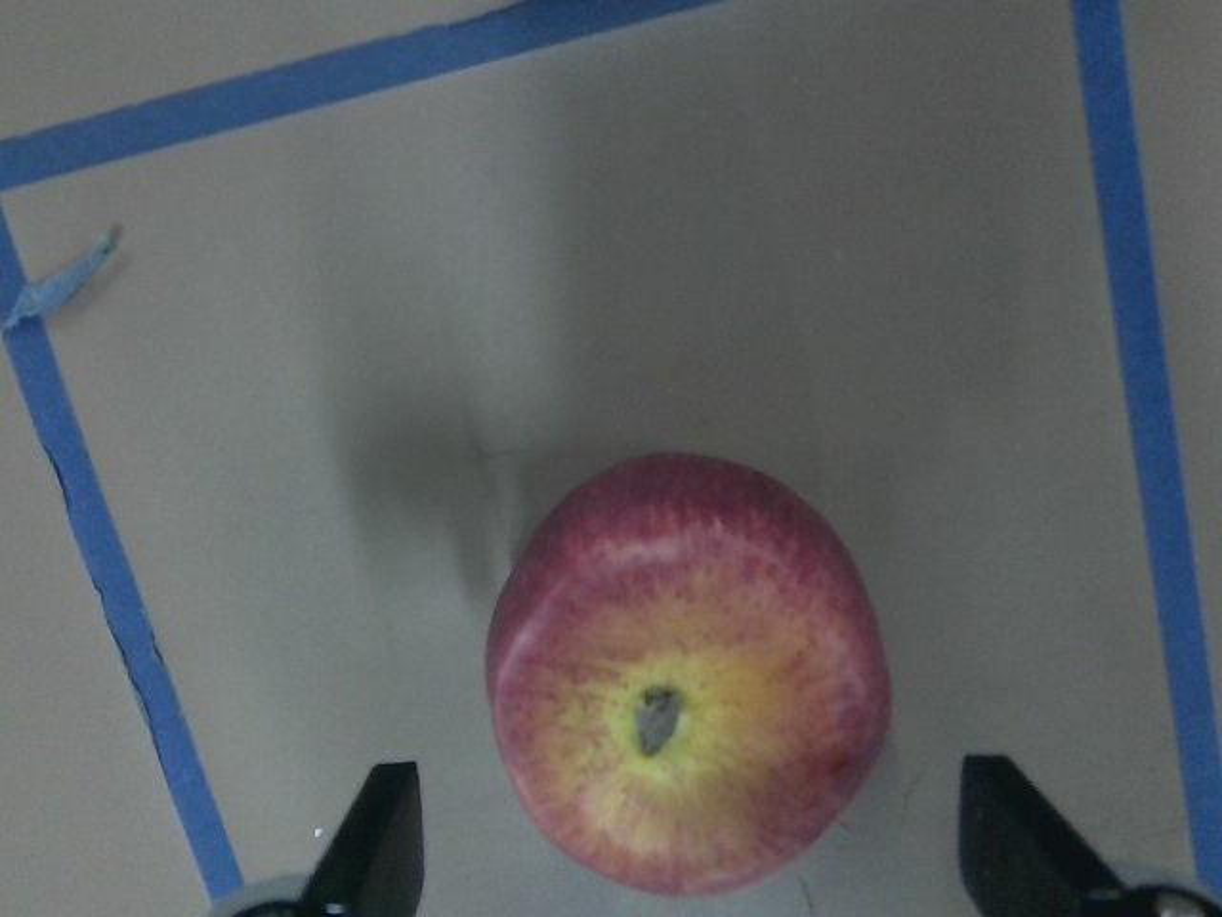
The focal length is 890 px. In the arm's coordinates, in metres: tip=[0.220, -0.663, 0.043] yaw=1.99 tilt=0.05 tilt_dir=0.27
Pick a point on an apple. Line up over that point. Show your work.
Apple: pixel (690, 686)
Going straight down, the gripper lands at: (684, 779)
Error right in the image: about 0.001 m
Error up in the image: about 0.019 m
Image right, in the arm's axes = (cos(yaw), sin(yaw)) = (cos(1.99), sin(1.99)) = (-0.407, 0.913)
Image up, in the arm's axes = (-sin(yaw), cos(yaw)) = (-0.913, -0.407)
Move = error right * image right + error up * image up = 0.001 * (-0.407, 0.913) + 0.019 * (-0.913, -0.407) = (-0.018, -0.007) m
Goal = tip + move = (0.220, -0.663) + (-0.018, -0.007) = (0.202, -0.670) m
Length of the move = sqrt((-0.018)^2 + (-0.007)^2) = 0.019 m
Lined up to begin with (within 0.02 m)? 0.019 < 0.02, so yes
